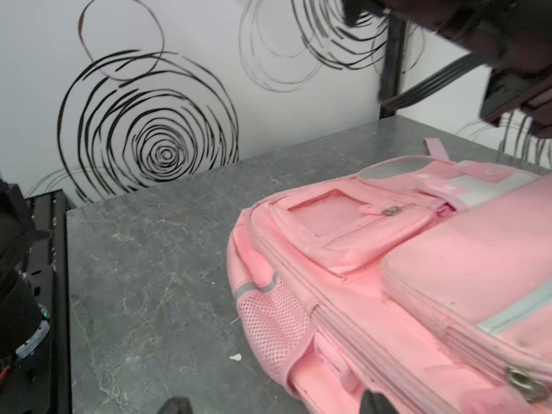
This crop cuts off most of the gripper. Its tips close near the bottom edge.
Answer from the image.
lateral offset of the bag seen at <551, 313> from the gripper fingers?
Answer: right: 0.138m
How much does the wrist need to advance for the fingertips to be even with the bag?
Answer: 0.065m
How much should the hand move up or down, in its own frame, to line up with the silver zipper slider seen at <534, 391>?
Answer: down: 0.043m
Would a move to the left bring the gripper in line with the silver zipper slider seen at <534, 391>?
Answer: no
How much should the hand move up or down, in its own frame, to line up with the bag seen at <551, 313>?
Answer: down: 0.028m
